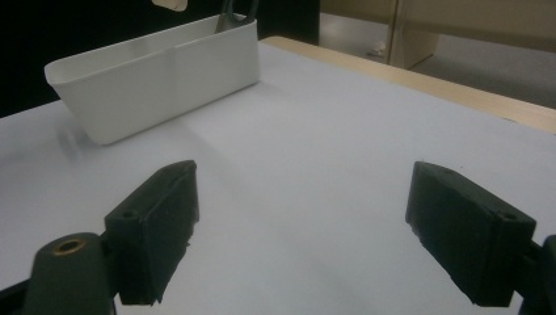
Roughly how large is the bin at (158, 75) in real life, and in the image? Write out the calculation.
Actual size ≈ 25.9 cm
Edges: (67, 106), (258, 51)
Apparent size = √((258 - 67)² + (106 - 51)²) = 199 px
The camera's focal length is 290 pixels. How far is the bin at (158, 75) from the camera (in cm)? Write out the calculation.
Depth = focal length · actual size / apparent size = 290 · 25.9 / 199 = 37.7 cm
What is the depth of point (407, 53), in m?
1.878
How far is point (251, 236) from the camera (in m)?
0.246
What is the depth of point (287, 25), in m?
1.368
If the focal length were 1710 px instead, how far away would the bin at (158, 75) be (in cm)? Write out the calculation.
Depth = focal length · actual size / apparent size = 1710 · 25.9 / 199 = 222.6 cm
